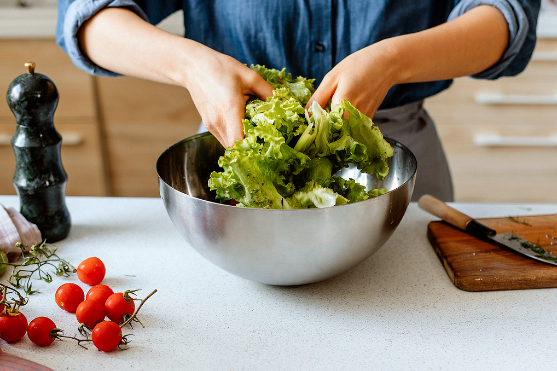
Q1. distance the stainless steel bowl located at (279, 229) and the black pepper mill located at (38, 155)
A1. 34.8 cm.

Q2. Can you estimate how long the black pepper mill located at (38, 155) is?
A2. 22.3 cm.

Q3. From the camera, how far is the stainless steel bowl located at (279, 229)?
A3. 71.3 cm.

